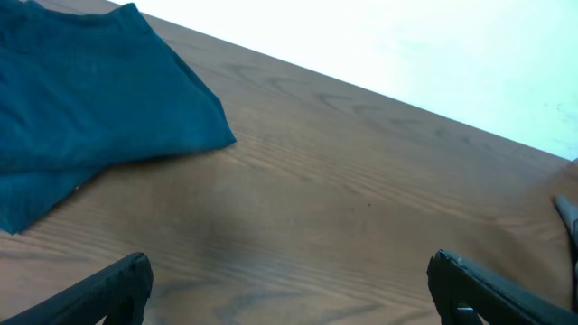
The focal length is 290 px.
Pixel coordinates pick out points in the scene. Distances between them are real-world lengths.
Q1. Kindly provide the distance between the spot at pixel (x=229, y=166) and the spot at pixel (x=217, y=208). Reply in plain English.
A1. The spot at pixel (x=217, y=208) lies at a distance from the spot at pixel (x=229, y=166) of about 77 mm.

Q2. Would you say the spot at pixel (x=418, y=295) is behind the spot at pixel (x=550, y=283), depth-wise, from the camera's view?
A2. no

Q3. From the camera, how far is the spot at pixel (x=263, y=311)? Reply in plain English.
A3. From where the picture was taken, the spot at pixel (x=263, y=311) is about 339 mm away.

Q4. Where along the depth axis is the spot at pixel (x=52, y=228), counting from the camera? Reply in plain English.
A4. The image puts the spot at pixel (x=52, y=228) at a depth of 316 mm.

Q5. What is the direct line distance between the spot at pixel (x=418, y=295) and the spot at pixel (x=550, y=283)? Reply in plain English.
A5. The Euclidean distance from the spot at pixel (x=418, y=295) to the spot at pixel (x=550, y=283) measures 313 mm.

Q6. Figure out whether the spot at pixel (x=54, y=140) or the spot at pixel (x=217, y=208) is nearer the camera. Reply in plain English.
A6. Between the spot at pixel (x=217, y=208) and the spot at pixel (x=54, y=140), the one that comes first in depth is the spot at pixel (x=54, y=140).

